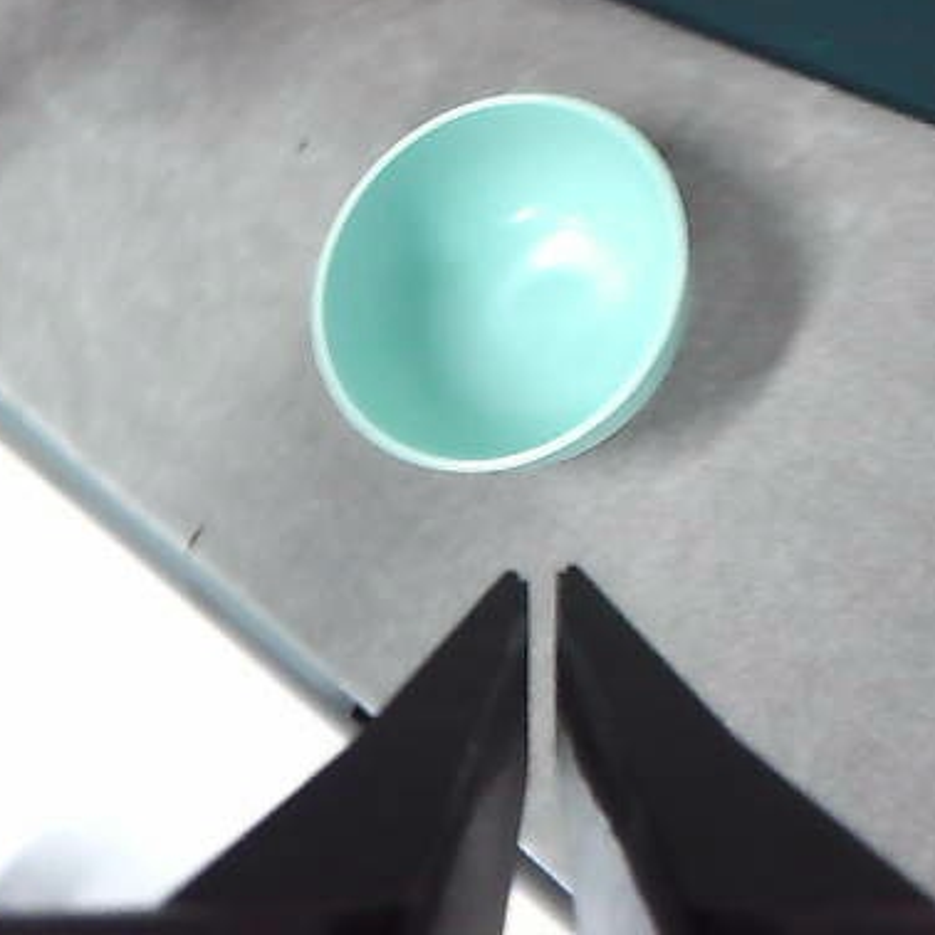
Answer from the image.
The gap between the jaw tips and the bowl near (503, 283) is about 0.27 m.
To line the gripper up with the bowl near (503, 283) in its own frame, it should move 0.01 m to the left and 0.05 m down.
